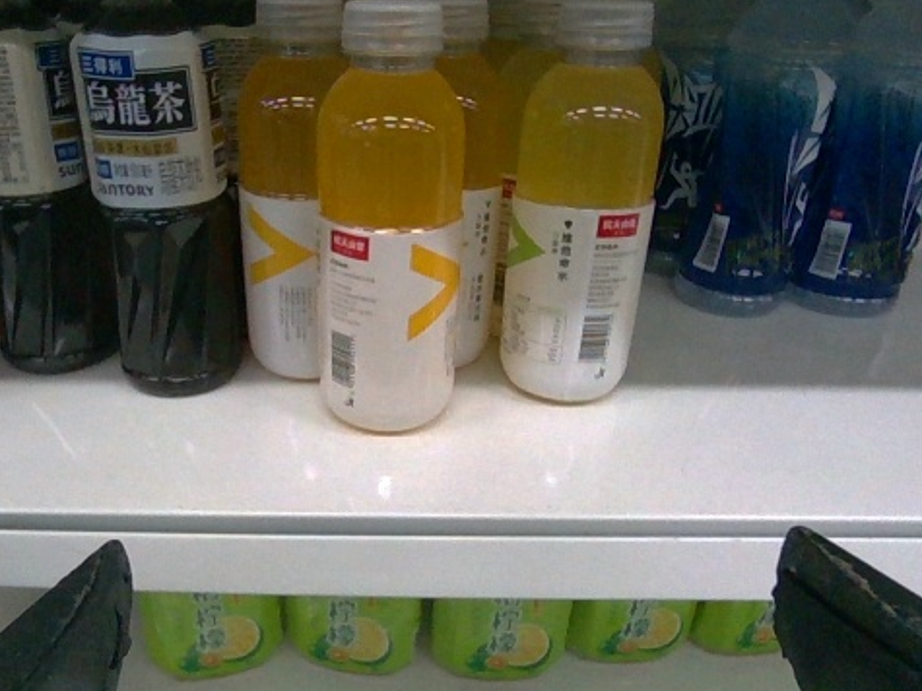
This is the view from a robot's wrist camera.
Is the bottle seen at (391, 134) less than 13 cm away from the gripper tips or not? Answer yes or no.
no
